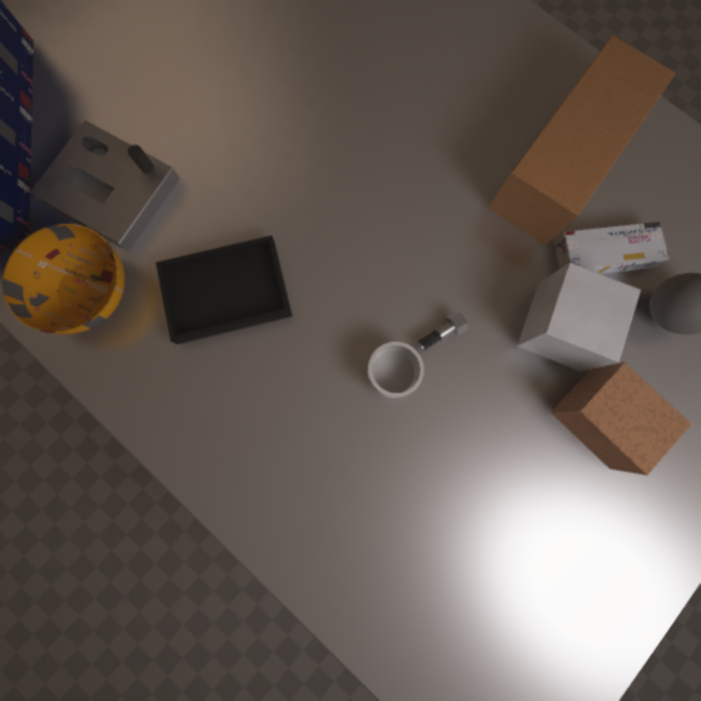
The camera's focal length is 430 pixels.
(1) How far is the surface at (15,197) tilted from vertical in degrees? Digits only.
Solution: 0
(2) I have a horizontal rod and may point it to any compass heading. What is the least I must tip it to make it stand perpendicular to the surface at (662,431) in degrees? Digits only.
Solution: 90
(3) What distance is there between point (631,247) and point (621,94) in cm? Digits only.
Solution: 13.7
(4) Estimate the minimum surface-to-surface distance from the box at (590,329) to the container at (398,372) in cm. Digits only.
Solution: 9.9
